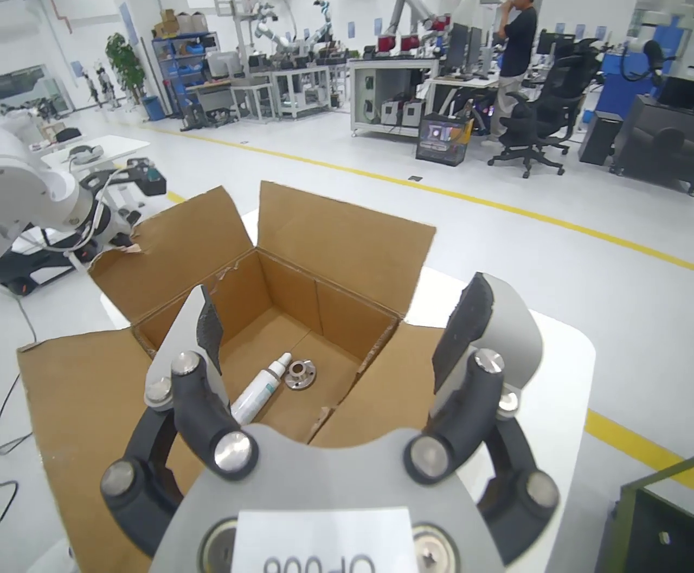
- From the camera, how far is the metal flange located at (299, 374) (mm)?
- That's 433 millimetres.
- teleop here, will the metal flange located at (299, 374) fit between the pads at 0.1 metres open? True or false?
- true
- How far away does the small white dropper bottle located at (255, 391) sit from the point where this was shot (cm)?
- The camera is 40.4 centimetres from the small white dropper bottle located at (255, 391).
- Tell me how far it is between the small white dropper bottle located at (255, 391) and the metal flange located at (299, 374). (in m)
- roughly 0.072 metres
